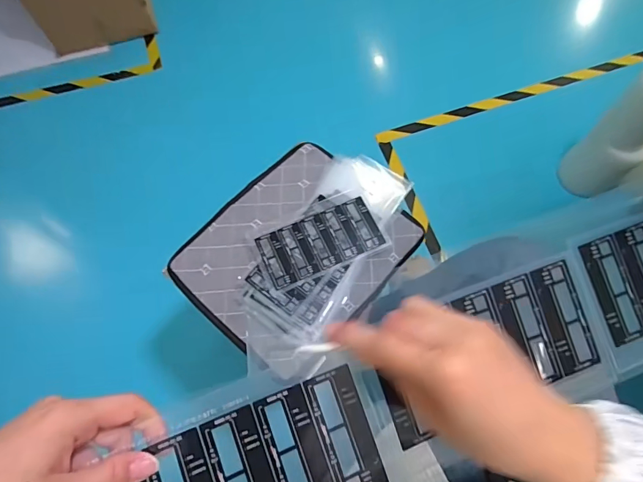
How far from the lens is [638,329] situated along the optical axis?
343 mm

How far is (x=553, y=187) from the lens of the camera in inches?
46.03

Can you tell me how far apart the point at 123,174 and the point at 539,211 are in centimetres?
146.3

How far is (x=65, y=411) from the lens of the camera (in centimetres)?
23.7

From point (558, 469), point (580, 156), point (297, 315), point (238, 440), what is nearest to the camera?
point (558, 469)

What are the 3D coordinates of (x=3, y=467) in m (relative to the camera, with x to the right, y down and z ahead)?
(-0.160, 0.114, 0.211)

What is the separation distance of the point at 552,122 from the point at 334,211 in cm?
80.4

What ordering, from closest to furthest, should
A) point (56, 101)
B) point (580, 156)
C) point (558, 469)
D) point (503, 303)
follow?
point (558, 469), point (503, 303), point (580, 156), point (56, 101)

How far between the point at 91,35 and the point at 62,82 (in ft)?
0.57

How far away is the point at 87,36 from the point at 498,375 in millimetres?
1536

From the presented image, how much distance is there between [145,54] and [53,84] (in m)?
0.30

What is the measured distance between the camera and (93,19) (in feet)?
4.18

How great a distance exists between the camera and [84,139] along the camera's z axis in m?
1.51

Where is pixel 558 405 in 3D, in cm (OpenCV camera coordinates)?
(13.2, 9.2, 23.3)

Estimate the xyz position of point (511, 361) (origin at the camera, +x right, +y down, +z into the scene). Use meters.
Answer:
(0.107, 0.068, 0.235)

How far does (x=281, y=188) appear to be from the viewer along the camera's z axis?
69.0 cm

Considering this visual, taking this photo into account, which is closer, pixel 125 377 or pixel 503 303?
pixel 503 303

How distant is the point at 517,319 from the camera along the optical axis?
1.084ft

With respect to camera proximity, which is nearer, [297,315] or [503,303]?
[503,303]

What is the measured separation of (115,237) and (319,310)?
1.39 m

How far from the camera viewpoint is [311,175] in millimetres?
696

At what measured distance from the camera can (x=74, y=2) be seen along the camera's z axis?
4.036 ft

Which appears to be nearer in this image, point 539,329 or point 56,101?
point 539,329
